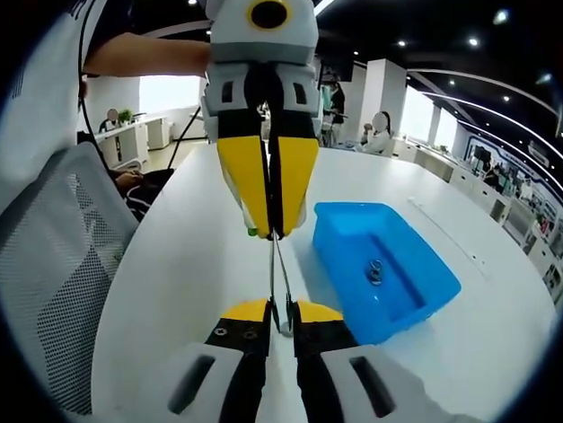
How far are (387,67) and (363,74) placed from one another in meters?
0.809

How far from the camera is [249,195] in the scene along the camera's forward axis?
8.0cm

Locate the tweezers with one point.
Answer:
(272,275)

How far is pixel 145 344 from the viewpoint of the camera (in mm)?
99

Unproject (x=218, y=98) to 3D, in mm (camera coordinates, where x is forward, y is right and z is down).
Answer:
(94, -37, -67)

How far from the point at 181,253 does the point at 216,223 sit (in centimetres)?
7.2

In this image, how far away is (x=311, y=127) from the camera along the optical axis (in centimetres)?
9.5

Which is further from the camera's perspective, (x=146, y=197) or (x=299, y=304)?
(x=146, y=197)

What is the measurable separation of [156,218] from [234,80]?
0.238 metres

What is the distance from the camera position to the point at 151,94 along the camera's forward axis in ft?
9.657

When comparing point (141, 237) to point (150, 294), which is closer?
point (150, 294)

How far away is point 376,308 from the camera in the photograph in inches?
4.36

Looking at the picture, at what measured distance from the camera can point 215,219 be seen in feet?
0.867

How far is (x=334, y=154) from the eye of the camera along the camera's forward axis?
68.8cm

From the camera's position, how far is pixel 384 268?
0.677 feet

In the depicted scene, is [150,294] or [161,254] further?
[161,254]

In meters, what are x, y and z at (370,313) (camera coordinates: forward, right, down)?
(0.117, 0.067, 0.077)

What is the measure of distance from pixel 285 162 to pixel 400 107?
468.0cm
